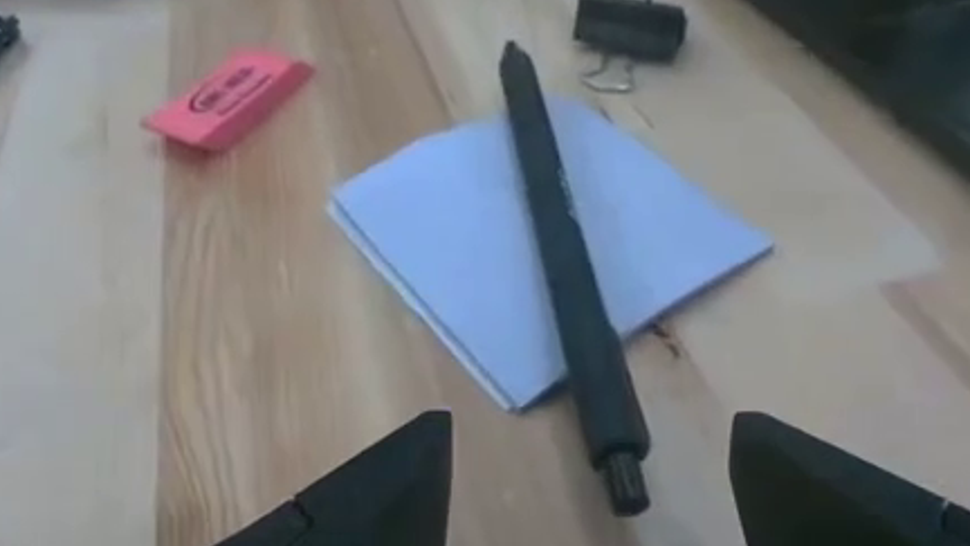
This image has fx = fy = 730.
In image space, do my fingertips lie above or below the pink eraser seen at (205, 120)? below
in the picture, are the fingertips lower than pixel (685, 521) no
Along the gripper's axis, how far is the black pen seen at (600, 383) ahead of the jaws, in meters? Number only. 0.020
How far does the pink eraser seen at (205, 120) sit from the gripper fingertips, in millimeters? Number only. 147
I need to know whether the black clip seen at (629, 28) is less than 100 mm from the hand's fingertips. no
